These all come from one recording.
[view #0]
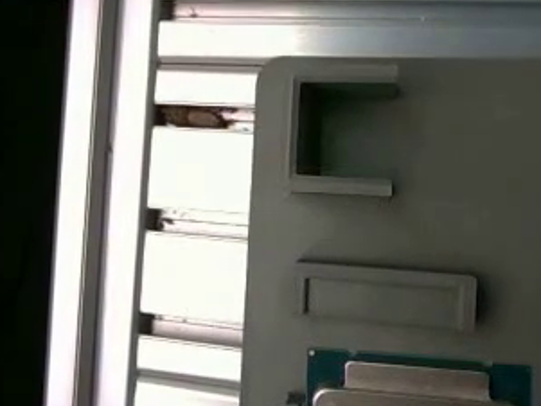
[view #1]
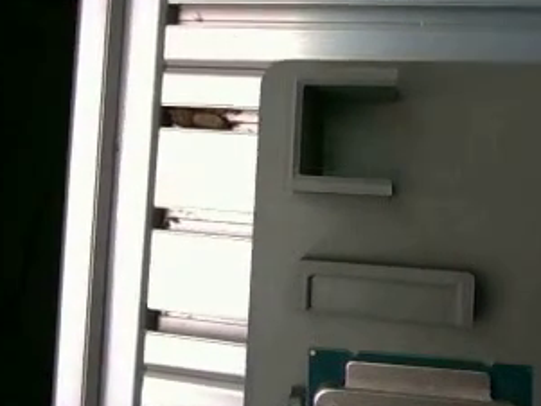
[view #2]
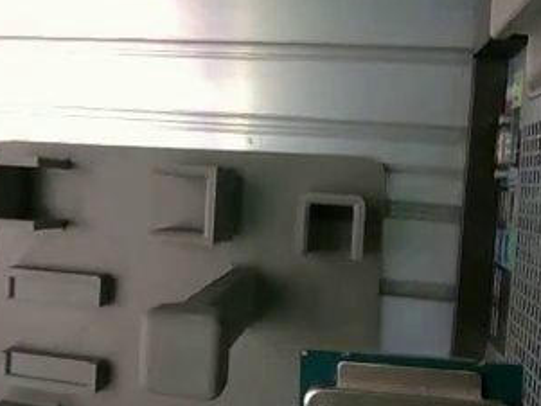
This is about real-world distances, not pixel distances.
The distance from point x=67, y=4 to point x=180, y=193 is 12.8cm.
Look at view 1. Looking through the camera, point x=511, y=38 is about 25.5cm away.
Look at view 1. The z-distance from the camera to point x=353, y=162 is 25.8cm.
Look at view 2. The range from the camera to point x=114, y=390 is 38.8cm.
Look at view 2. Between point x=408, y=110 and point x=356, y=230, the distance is 7.7cm.
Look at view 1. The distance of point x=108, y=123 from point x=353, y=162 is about 9.6cm.
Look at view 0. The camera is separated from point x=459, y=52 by 25.0cm.
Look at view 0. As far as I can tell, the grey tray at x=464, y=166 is 24.5cm from the camera.
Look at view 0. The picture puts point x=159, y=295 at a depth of 26.8cm.
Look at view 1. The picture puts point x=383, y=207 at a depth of 25.6cm.
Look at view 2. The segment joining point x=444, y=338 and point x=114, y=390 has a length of 17.6cm.
